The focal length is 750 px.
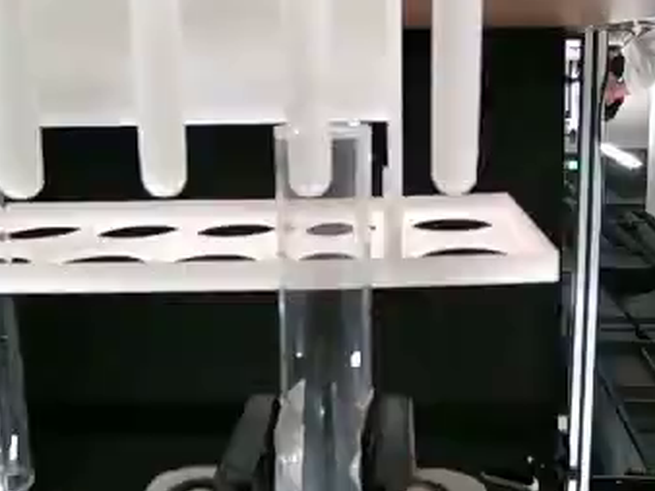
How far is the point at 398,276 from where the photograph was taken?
16.9 centimetres

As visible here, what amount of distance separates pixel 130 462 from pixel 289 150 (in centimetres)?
156.4

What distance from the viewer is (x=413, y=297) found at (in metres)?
1.45

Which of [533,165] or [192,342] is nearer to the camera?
[533,165]

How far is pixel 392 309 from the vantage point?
1.46m

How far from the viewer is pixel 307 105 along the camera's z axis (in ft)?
0.45

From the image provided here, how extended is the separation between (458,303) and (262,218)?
1.26 meters

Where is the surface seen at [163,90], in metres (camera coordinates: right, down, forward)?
(-0.031, -0.030, 0.143)

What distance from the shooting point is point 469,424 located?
149.7 cm

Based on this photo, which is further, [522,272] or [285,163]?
[522,272]

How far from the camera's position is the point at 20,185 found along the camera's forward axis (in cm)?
15.3

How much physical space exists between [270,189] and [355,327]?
129.4 cm

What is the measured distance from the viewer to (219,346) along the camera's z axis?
1513 millimetres

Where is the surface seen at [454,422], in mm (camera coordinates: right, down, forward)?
(252, 346, 1500)

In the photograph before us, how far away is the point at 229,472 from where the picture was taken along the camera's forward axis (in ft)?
0.40

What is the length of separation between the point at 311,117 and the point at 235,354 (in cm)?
140.6

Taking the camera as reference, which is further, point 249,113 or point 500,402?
point 500,402

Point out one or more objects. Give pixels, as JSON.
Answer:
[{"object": "glass tube", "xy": [324, 464]}]
